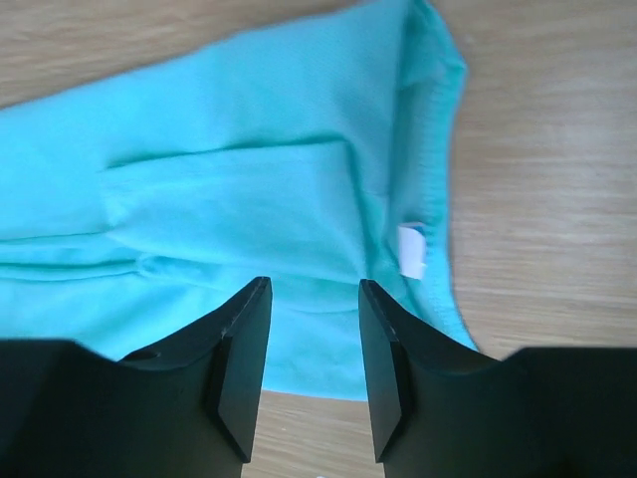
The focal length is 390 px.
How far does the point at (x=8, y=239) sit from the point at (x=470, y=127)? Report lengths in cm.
37.5 centimeters
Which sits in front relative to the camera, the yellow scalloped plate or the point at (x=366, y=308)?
No yellow scalloped plate visible
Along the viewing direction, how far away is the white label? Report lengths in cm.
20.0 centimeters
